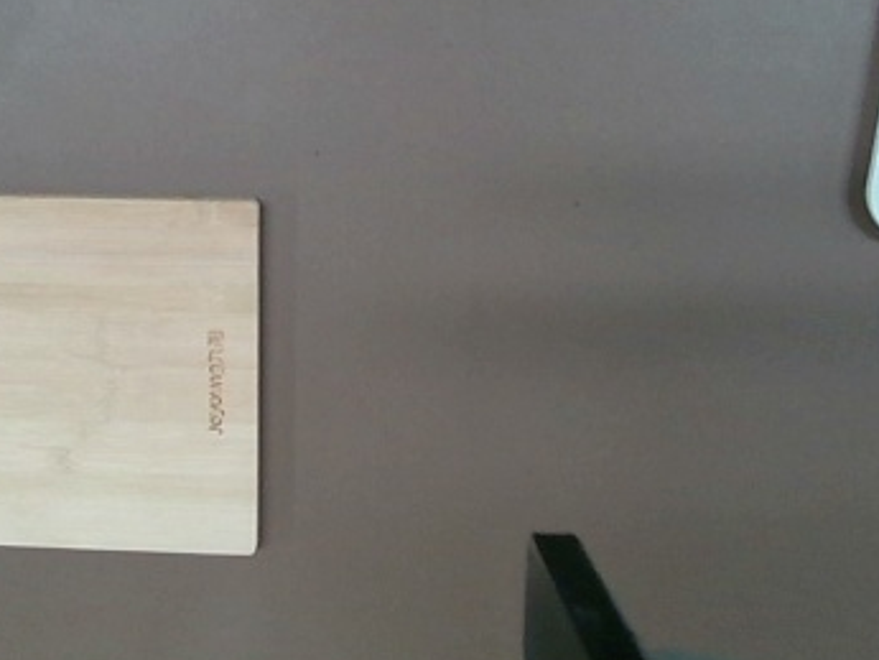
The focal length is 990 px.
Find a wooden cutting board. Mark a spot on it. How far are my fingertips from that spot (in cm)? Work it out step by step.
Where the fingertips would meet: pixel (236, 588), depth: about 16.4 cm
Wooden cutting board: pixel (62, 345), depth: about 64.1 cm
Ahead = object depth - fingertip depth = 64.1 - 16.4 = 47.7 cm
Right of the fingertips: about -14.3 cm
Down from the fingertips: about 2.2 cm
Straight-line distance = sqrt(ahead^2 + right^2 + down^2) = sqrt(47.7^2 + (-14.3)^2 + 2.2^2) = 49.8 cm
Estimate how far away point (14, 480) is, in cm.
65.8
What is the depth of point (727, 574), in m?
0.660
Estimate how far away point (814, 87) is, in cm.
60.8
